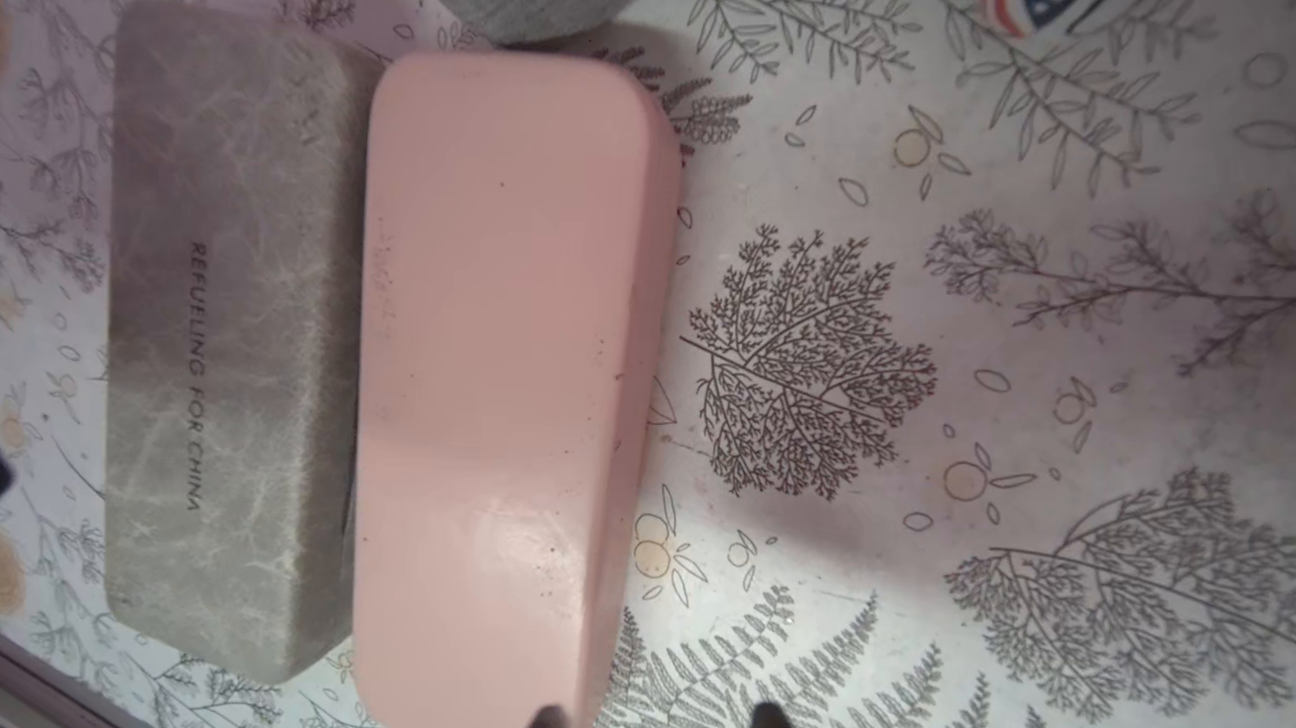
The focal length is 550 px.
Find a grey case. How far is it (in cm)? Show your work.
Location: (241, 102)
Endpoints: (214, 662), (251, 21)
Apparent span = √((251 − 214)² + (662 − 21)²) = 642 px
Actual span ≈ 16.4 cm
Depth = focal length × actual span / apparent span = 550 × 16.4 / 642 = 14.0 cm
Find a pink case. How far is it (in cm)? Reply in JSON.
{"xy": [525, 154], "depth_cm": 12.0}
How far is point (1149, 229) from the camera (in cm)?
12.1
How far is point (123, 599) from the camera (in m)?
0.172
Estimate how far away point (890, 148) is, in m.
0.131
